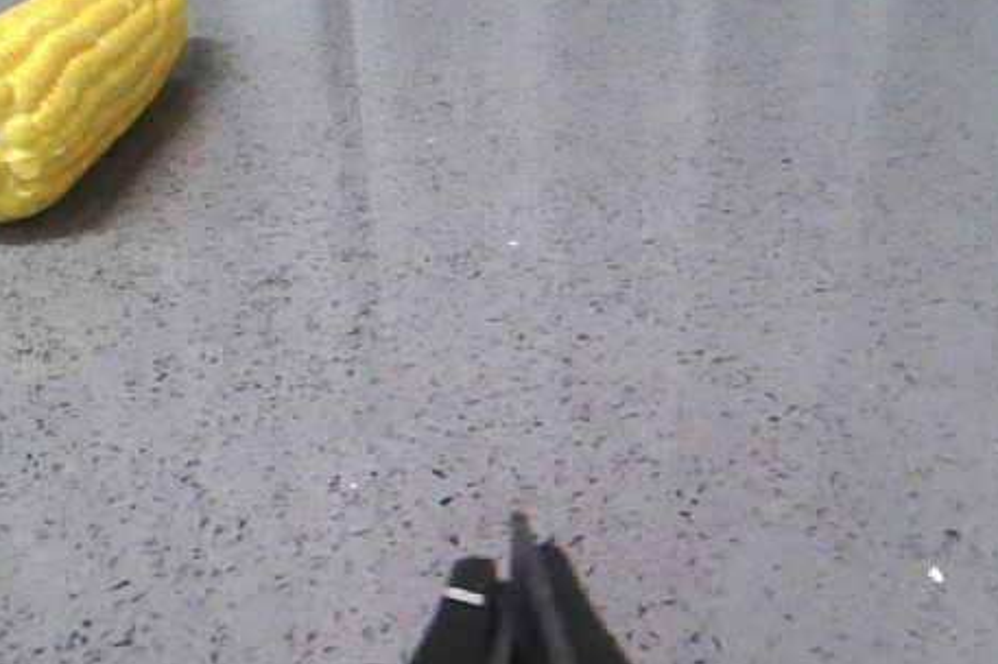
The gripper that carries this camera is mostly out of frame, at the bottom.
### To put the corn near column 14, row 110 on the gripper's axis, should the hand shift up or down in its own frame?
Up

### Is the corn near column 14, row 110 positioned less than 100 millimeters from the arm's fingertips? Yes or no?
No

